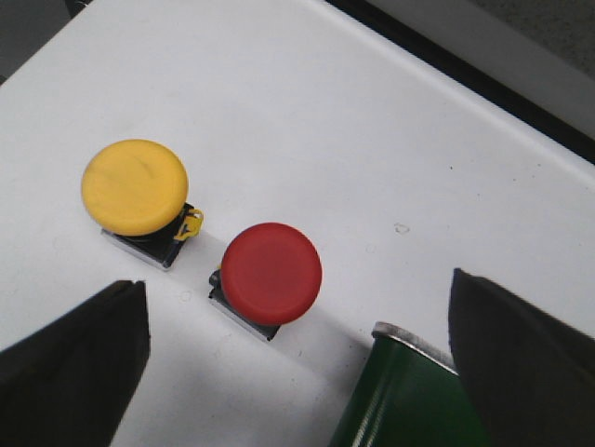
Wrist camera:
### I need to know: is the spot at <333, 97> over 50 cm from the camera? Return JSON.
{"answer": false}

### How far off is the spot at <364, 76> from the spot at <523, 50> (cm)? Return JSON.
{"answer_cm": 9.5}

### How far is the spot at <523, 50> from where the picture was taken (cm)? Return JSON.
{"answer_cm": 27.5}

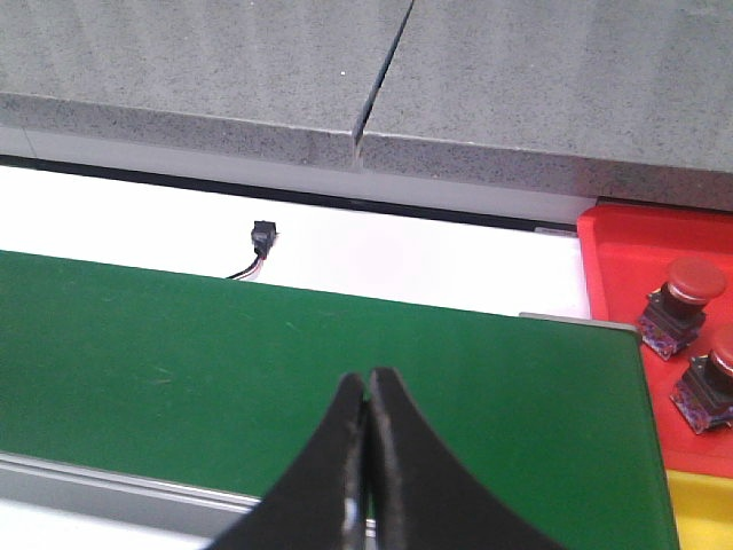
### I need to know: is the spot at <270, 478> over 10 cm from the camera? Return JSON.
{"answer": true}

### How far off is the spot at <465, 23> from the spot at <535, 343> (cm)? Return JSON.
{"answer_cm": 45.2}

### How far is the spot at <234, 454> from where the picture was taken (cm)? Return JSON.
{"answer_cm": 31.1}

